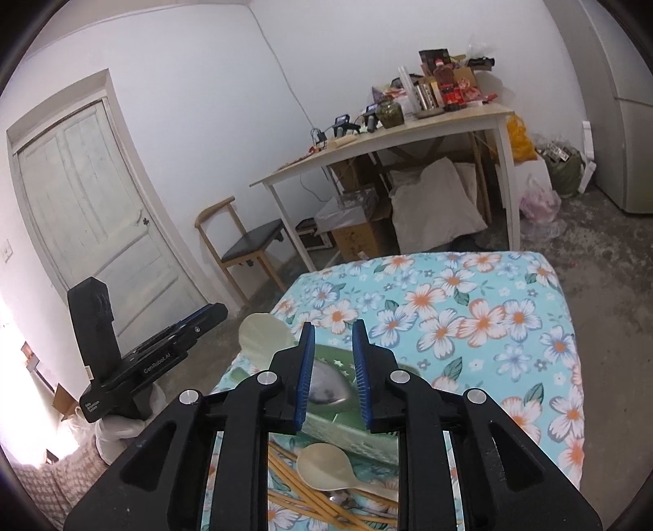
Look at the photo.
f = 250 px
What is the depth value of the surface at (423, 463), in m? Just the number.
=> 0.043
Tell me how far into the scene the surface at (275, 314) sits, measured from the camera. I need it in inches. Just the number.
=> 21.7
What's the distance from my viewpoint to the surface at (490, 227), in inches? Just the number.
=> 50.3
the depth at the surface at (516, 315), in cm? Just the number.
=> 27.0
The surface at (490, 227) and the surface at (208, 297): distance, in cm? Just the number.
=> 195.2
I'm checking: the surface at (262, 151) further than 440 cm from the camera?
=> no
